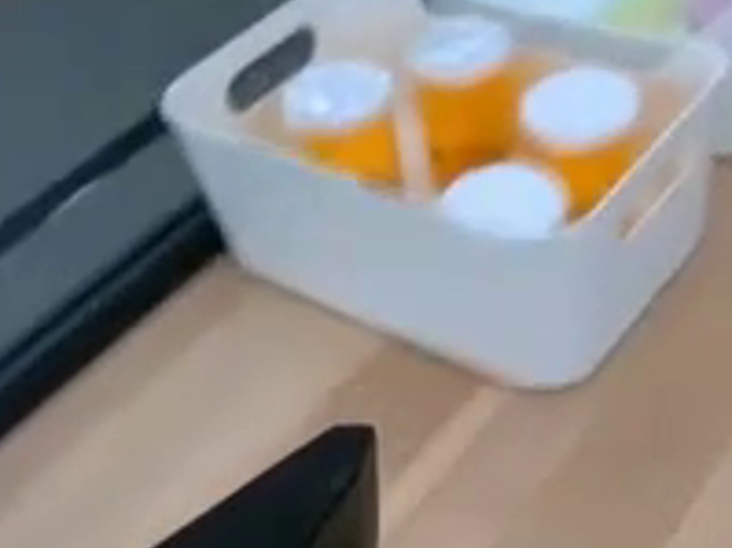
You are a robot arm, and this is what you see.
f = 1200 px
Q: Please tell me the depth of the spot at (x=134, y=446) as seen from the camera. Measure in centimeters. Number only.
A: 45.9
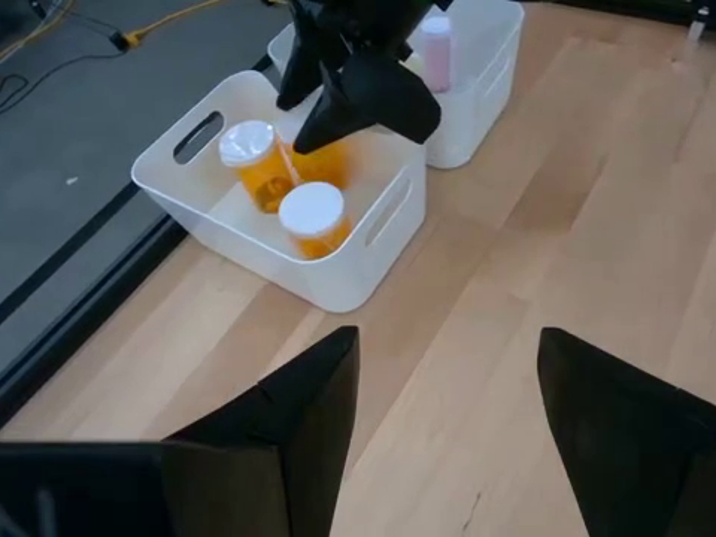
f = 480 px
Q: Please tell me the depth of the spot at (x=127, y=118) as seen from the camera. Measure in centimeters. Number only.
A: 222.0
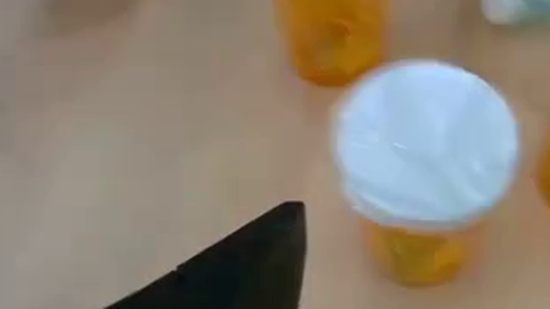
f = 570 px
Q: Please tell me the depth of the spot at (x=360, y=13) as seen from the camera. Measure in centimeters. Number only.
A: 19.7
